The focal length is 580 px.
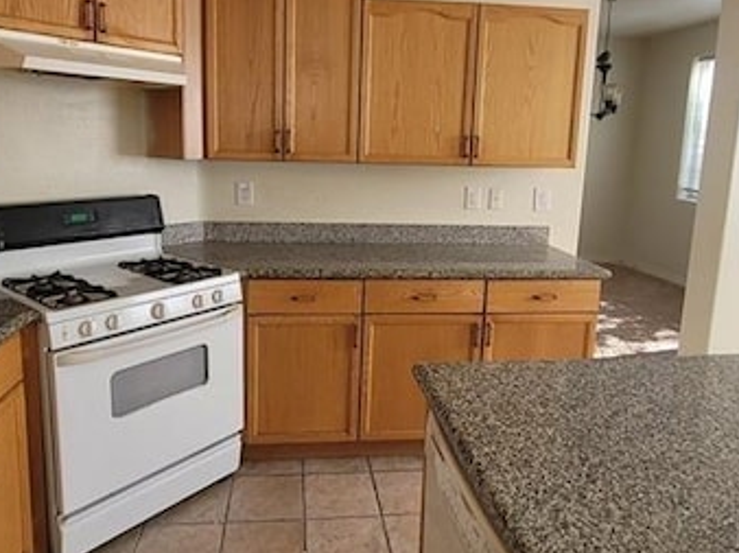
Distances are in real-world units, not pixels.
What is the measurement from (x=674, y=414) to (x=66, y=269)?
6.84 feet

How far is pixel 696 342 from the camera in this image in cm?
348

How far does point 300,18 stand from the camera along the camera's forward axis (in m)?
2.39

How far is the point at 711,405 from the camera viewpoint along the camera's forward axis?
1260mm

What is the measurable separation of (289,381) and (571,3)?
228cm

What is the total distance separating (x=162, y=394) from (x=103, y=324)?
0.38 meters

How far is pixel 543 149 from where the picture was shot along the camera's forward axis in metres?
2.69

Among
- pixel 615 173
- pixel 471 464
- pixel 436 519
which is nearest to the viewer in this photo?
pixel 471 464

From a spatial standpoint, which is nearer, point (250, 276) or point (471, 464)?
point (471, 464)

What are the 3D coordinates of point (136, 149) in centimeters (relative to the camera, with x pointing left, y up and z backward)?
(104, 58, -253)

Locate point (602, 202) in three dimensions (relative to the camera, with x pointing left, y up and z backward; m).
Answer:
(-2.74, 0.92, -6.93)

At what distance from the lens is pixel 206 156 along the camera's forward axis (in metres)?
2.49

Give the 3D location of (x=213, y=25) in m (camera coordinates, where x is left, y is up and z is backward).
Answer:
(0.66, 1.06, -2.33)

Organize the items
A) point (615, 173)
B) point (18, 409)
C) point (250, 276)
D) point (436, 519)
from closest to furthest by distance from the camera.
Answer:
1. point (436, 519)
2. point (18, 409)
3. point (250, 276)
4. point (615, 173)

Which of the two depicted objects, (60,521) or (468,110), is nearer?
(60,521)

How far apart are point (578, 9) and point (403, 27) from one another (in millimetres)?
814

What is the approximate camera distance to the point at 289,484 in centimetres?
255

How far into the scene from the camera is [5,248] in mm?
2060

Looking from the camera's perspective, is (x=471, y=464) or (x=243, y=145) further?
(x=243, y=145)

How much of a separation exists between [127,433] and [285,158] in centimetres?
126

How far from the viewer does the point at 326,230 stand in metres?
2.92

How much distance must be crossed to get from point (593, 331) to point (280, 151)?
1605 millimetres

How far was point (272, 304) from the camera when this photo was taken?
2.43 metres
